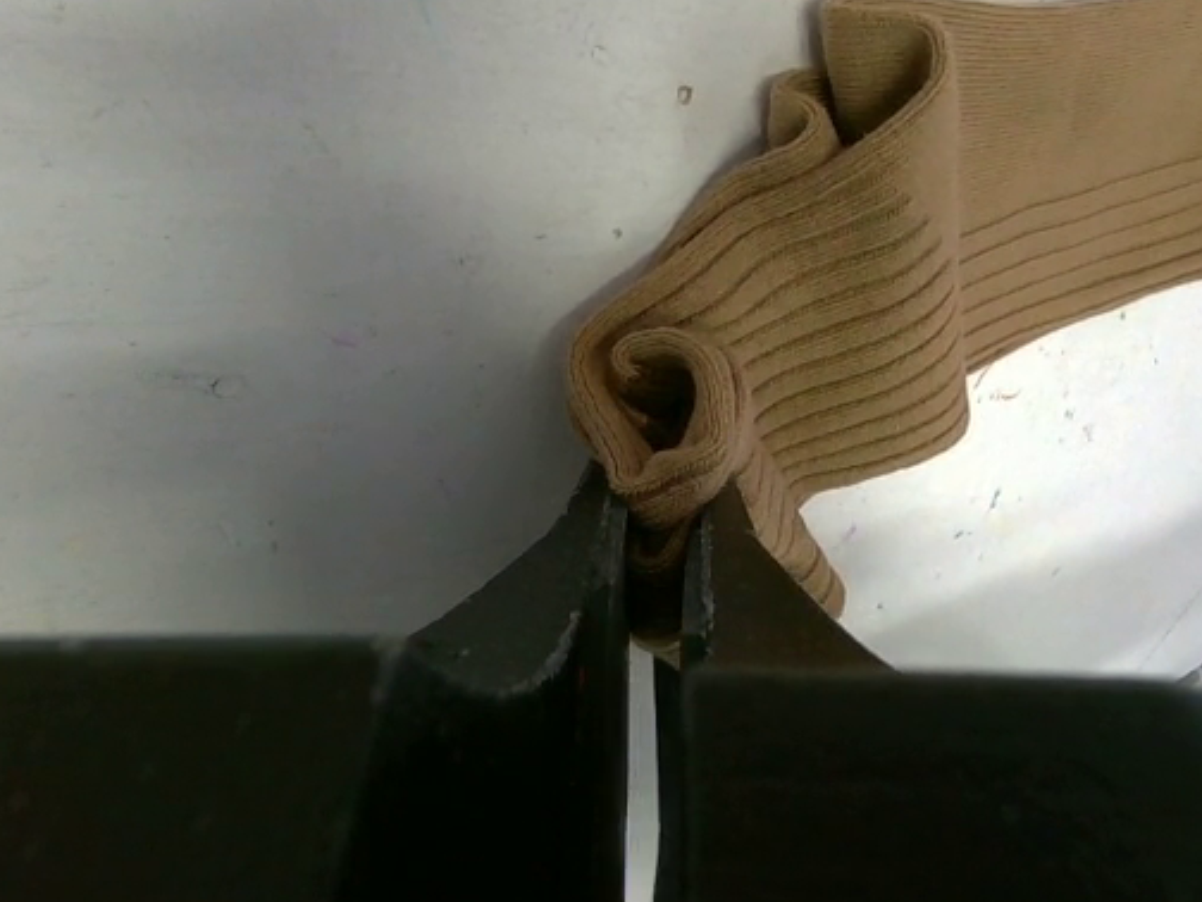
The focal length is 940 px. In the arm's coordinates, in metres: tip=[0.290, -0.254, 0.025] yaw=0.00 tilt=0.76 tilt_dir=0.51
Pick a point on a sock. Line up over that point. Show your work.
Sock: at (990, 173)
Going straight down, the gripper lands at: (611, 434)
Gap right in the image ≈ 0.087 m
Gap up in the image ≈ 0.031 m
Image right, in the arm's axes = (cos(yaw), sin(yaw)) = (cos(0.00), sin(0.00)) = (1.000, 0.000)
Image up, in the arm's axes = (-sin(yaw), cos(yaw)) = (0.000, 1.000)
Move = gap right * image right + gap up * image up = 0.087 * (1.000, 0.000) + 0.031 * (0.000, 1.000) = (0.087, 0.031) m
New position = tip + move = (0.290, -0.254) + (0.087, 0.031) = (0.377, -0.223) m
Length of the move = sqrt(0.087^2 + 0.031^2) = 0.092 m
Lined up already (within 0.02 m)? 0.092 >= 0.02, so no
